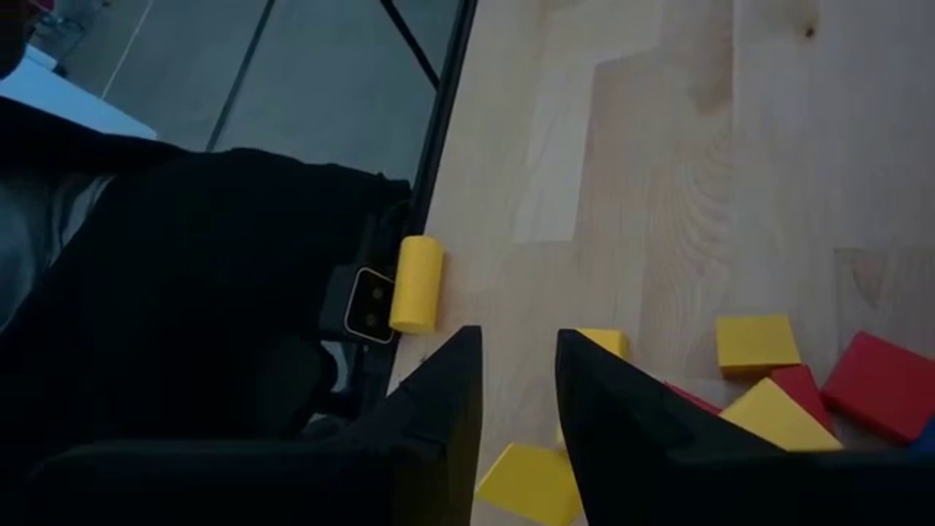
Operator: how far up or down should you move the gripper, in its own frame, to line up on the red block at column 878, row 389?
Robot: Down: 4.9 cm.
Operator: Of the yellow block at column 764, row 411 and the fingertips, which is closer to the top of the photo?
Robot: The fingertips.
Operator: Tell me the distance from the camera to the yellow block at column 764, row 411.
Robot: Approximately 16.3 cm.
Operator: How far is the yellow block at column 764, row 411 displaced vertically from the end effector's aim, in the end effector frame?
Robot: Down: 4.9 cm.
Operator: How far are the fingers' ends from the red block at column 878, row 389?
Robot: Approximately 15.7 cm.
